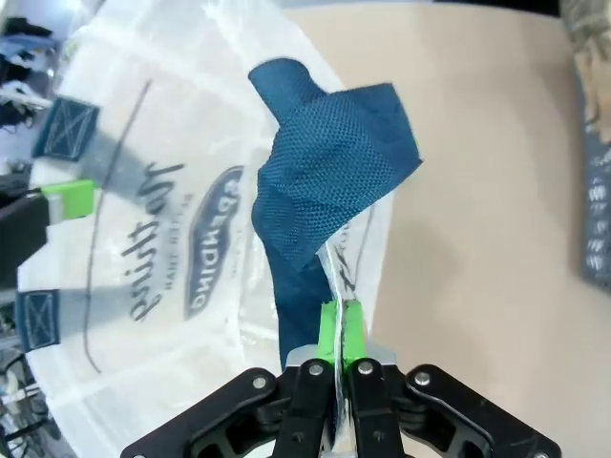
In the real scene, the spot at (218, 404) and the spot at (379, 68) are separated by 35.1 centimetres, point to point.
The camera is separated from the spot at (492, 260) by 29.2 centimetres.
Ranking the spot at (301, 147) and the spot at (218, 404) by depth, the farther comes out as the spot at (301, 147).
